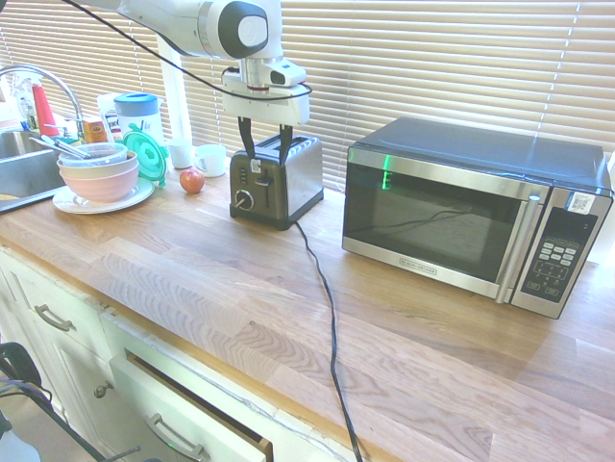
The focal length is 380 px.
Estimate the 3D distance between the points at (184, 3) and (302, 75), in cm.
22.8
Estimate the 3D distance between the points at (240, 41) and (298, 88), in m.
0.141
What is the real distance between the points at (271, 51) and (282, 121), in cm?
12.9
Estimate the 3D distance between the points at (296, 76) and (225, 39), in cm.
14.8
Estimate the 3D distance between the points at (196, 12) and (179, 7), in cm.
4.4
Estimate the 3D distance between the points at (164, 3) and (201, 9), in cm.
6.7
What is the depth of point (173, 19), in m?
0.636
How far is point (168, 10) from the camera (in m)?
0.629
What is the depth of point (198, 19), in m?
0.609
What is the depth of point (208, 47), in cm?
63.2
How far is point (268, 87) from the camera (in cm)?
74.0
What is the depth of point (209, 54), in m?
0.655
